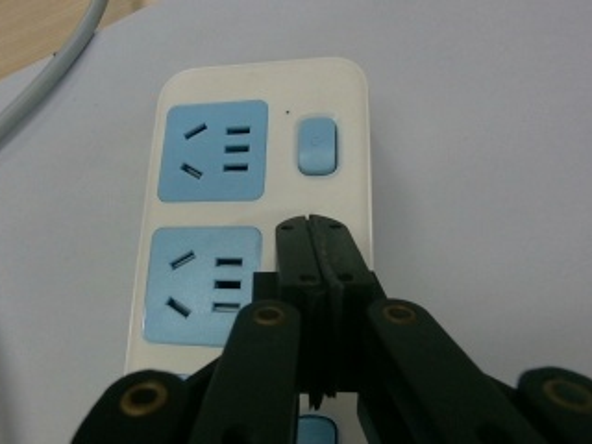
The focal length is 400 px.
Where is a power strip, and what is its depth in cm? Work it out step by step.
Position in the image: (259, 156)
Edge pixels: (142, 219), (370, 213)
Size in pixels = √((370 - 142)² + (219 - 213)²) = 228 px
Physical size ≈ 6.9 cm
Depth = focal length · physical size / size in pixels = 400 · 6.9 / 228 = 12.1 cm
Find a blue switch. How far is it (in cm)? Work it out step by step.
Position in the image: (317, 145)
Edge pixels: (298, 146), (335, 146)
Size in pixels = 335 - 298 = 37 px
Physical size ≈ 1.1 cm
Depth = focal length · physical size / size in pixels = 400 · 1.1 / 37 = 11.9 cm
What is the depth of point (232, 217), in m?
0.119
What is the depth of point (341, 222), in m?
0.107
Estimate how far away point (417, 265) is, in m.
0.136
